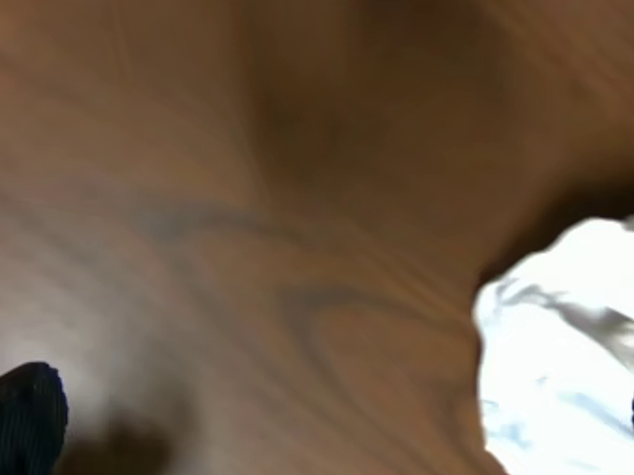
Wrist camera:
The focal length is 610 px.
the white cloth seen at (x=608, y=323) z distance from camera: 35.9 centimetres
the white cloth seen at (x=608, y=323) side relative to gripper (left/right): right
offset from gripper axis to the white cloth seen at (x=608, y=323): right 15.1 centimetres, down 16.3 centimetres
